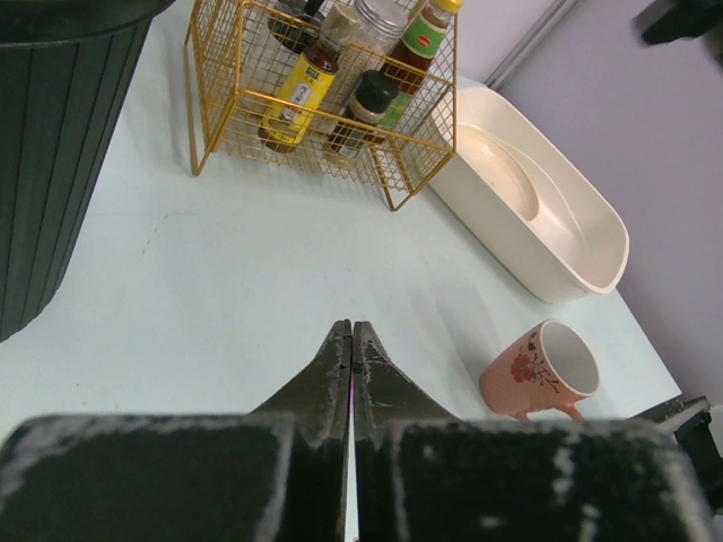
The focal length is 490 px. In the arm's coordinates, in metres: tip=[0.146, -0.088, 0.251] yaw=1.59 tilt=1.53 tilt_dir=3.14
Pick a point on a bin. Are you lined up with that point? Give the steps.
Bin: pixel (3, 78)
Going straight down, the gripper lands at: (170, 500)
Gap right in the picture ≈ -0.119 m
Gap up in the picture ≈ 0.063 m
Picture right, in the arm's axes = (cos(yaw), sin(yaw)) = (cos(1.59), sin(1.59)) = (-0.019, 1.000)
Picture up, in the arm's axes = (-sin(yaw), cos(yaw)) = (-1.000, -0.019)
Move = gap right · picture right + gap up · picture up = -0.119 · (-0.019, 1.000) + 0.063 · (-1.000, -0.019) = (-0.061, -0.120) m
New position = tip + move = (0.146, -0.088) + (-0.061, -0.120) = (0.085, -0.208) m
Distance to move = √((-0.061)² + (-0.120)²) = 0.135 m
Lined up (within 0.02 m)? 0.135 ≥ 0.02, so no
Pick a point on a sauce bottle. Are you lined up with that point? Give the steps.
Sauce bottle: pixel (303, 90)
Going straight down, the gripper lands at: (170, 500)
Gap right in the picture ≈ 0.019 m
Gap up in the picture ≈ 0.338 m
Picture right, in the arm's axes = (cos(yaw), sin(yaw)) = (cos(1.59), sin(1.59)) = (-0.019, 1.000)
Picture up, in the arm's axes = (-sin(yaw), cos(yaw)) = (-1.000, -0.019)
Move = gap right · picture right + gap up · picture up = 0.019 · (-0.019, 1.000) + 0.338 · (-1.000, -0.019) = (-0.338, 0.013) m
New position = tip + move = (0.146, -0.088) + (-0.338, 0.013) = (-0.192, -0.075) m
Distance to move = √((-0.338)² + 0.013²) = 0.338 m
Lined up (within 0.02 m)? 0.338 ≥ 0.02, so no
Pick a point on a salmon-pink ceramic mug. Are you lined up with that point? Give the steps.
Salmon-pink ceramic mug: pixel (539, 377)
Going straight down, the gripper lands at: (170, 500)
Gap right in the picture ≈ 0.296 m
Gap up in the picture ≈ 0.125 m
Picture right, in the arm's axes = (cos(yaw), sin(yaw)) = (cos(1.59), sin(1.59)) = (-0.019, 1.000)
Picture up, in the arm's axes = (-sin(yaw), cos(yaw)) = (-1.000, -0.019)
Move = gap right · picture right + gap up · picture up = 0.296 · (-0.019, 1.000) + 0.125 · (-1.000, -0.019) = (-0.131, 0.294) m
New position = tip + move = (0.146, -0.088) + (-0.131, 0.294) = (0.015, 0.206) m
Distance to move = √((-0.131)² + 0.294²) = 0.322 m
Lined up (within 0.02 m)? 0.322 ≥ 0.02, so no
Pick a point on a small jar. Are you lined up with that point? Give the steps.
Small jar: pixel (376, 90)
Going straight down, the gripper lands at: (170, 500)
Gap right in the picture ≈ 0.089 m
Gap up in the picture ≈ 0.365 m
Picture right, in the arm's axes = (cos(yaw), sin(yaw)) = (cos(1.59), sin(1.59)) = (-0.019, 1.000)
Picture up, in the arm's axes = (-sin(yaw), cos(yaw)) = (-1.000, -0.019)
Move = gap right · picture right + gap up · picture up = 0.089 · (-0.019, 1.000) + 0.365 · (-1.000, -0.019) = (-0.367, 0.082) m
New position = tip + move = (0.146, -0.088) + (-0.367, 0.082) = (-0.221, -0.006) m
Distance to move = √((-0.367)² + 0.082²) = 0.376 m
Lined up (within 0.02 m)? 0.376 ≥ 0.02, so no
